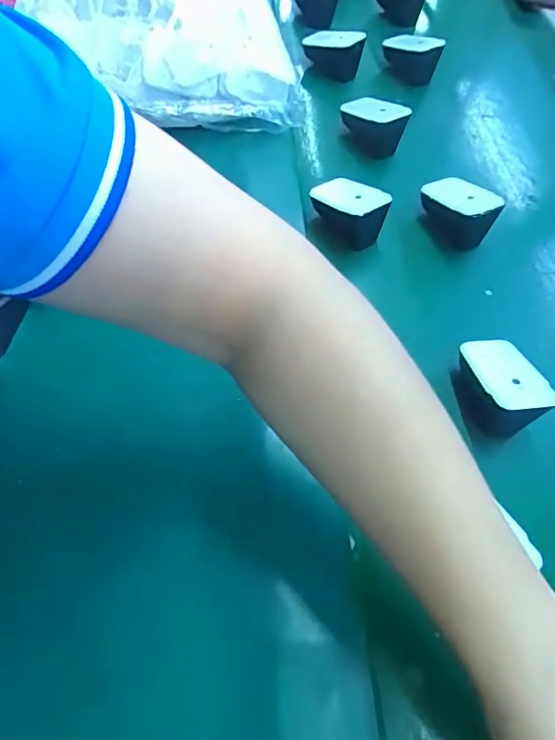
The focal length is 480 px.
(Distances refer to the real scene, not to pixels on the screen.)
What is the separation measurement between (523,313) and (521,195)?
6.17 inches

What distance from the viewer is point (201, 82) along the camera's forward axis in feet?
1.477

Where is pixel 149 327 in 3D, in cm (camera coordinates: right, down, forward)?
(-5.6, -1.9, 20.7)

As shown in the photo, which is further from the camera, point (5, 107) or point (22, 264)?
point (22, 264)

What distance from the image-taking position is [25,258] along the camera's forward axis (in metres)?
0.151

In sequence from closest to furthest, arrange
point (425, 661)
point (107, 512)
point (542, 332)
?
point (425, 661) < point (107, 512) < point (542, 332)

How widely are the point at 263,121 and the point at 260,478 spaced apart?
36.0cm

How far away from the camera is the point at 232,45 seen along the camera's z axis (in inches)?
20.84

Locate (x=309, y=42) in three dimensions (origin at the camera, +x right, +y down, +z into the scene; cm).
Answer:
(3.9, -39.8, 57.9)

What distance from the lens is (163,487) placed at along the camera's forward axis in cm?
30.4

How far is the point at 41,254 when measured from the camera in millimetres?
151

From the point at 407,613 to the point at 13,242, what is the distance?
0.272 m

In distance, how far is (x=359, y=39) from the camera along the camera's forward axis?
0.548 meters

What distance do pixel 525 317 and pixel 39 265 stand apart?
0.379 metres

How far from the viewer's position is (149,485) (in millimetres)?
305

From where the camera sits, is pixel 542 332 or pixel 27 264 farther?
pixel 542 332

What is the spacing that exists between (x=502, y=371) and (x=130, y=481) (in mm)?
261

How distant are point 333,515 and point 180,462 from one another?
10.3 cm

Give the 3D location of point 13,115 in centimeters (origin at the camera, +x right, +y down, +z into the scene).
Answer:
(-7.2, -6.9, 13.0)

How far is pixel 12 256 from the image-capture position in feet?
0.490

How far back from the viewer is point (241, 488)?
302 mm

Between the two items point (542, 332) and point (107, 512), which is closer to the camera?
point (107, 512)

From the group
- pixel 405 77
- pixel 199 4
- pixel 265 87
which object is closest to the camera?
pixel 265 87
